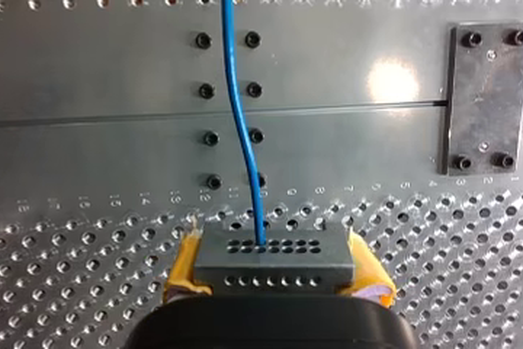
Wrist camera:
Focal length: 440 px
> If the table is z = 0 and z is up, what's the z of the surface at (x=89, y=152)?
About 0.0 cm.
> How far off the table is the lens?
About 29.0 cm.
